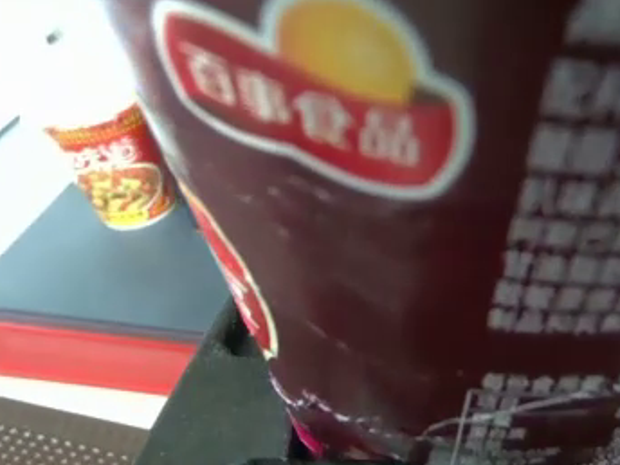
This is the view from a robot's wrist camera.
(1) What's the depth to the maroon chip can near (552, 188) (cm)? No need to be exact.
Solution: 4 cm.
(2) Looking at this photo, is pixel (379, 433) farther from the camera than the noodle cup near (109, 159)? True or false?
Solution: False.
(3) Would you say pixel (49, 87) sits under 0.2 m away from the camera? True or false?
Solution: False.
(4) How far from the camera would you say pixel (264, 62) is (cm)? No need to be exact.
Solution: 4 cm.
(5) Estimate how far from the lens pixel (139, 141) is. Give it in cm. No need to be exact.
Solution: 42 cm.
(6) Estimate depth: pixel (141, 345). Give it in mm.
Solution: 397 mm.
